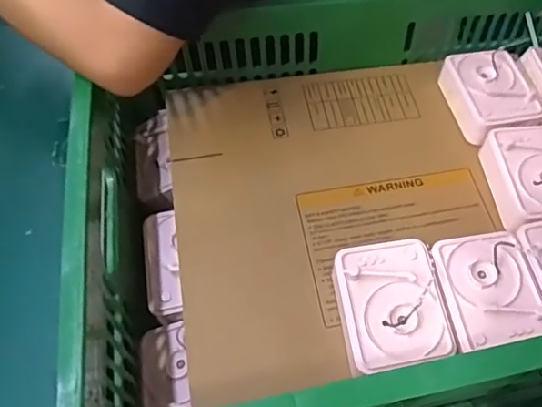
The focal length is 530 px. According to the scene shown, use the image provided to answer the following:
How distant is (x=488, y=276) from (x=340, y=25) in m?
0.362

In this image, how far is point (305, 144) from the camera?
0.653 meters

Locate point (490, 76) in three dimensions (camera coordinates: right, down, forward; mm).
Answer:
(283, -163, 651)

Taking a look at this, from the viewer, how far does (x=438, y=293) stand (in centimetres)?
50.1

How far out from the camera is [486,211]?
0.593m

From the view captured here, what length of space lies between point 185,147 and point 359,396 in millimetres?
381

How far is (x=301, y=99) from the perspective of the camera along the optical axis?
69.0 cm

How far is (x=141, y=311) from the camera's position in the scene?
57.5 cm

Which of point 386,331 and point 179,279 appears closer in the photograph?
point 386,331

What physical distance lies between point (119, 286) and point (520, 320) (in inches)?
15.39

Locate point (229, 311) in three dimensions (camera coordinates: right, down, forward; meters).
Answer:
(-0.040, 0.111, 0.553)

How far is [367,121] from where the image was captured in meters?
0.675

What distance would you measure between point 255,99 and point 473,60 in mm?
289

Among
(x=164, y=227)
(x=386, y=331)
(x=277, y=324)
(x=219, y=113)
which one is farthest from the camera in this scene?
(x=219, y=113)

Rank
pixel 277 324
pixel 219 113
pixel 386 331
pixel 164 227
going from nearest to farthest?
1. pixel 386 331
2. pixel 277 324
3. pixel 164 227
4. pixel 219 113

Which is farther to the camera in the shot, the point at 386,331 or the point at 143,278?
the point at 143,278

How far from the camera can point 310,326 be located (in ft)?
1.766

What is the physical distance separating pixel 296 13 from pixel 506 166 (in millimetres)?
310

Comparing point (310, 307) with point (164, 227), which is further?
point (164, 227)

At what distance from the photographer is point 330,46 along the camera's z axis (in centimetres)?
69.0

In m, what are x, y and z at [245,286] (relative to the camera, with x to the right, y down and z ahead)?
(-0.025, 0.087, 0.566)

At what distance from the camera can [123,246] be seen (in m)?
0.579

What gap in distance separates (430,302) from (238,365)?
0.640ft
